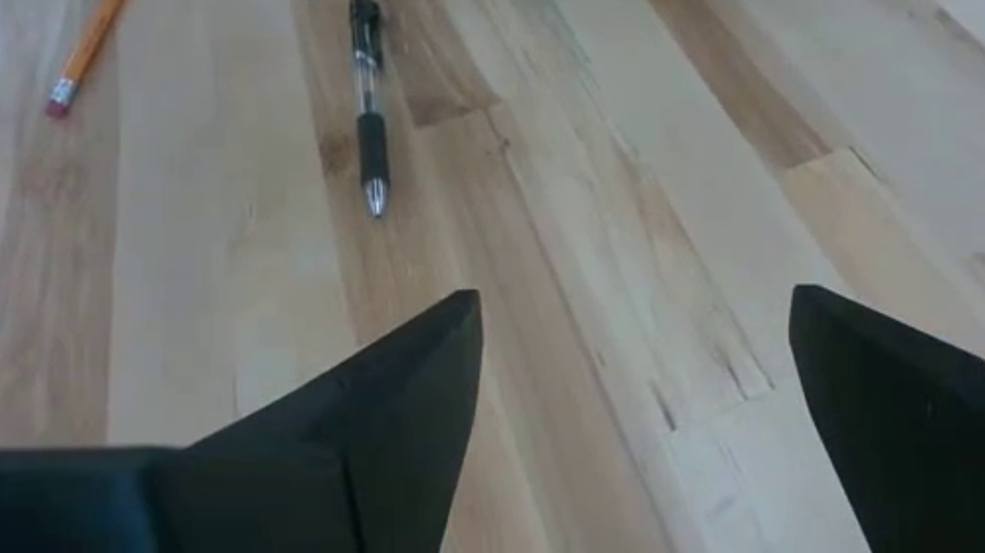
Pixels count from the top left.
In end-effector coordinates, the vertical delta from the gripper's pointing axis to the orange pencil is 3.4 cm up.
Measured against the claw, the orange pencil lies left.
